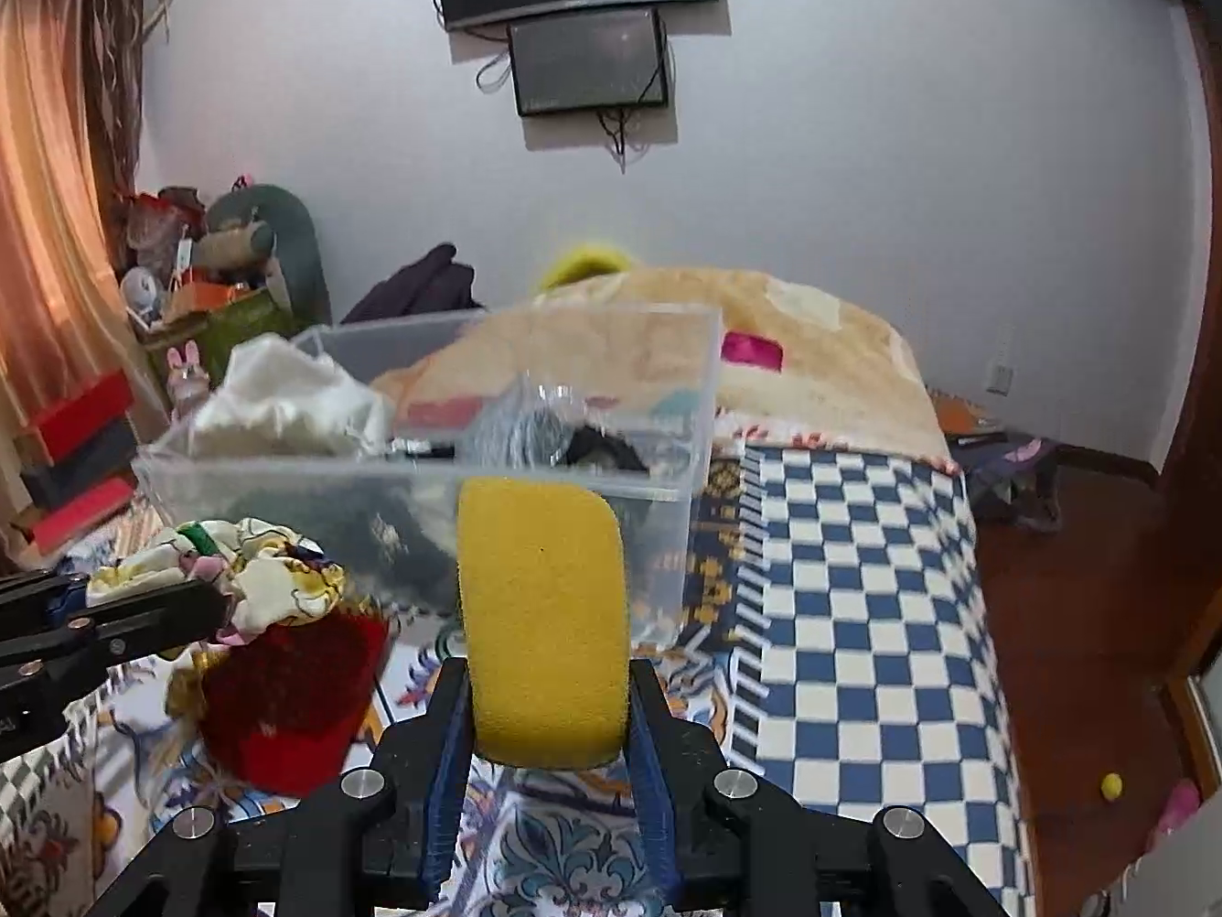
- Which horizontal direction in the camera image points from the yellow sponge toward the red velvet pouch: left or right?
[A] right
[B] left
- B
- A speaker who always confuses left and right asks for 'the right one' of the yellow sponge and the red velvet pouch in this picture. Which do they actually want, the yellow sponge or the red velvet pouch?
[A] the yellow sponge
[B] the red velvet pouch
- B
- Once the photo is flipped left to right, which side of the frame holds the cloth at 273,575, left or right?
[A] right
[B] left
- A
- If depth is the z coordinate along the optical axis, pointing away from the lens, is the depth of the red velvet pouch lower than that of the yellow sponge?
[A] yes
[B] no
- B
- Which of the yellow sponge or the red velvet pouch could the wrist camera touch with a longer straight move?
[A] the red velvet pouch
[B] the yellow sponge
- A
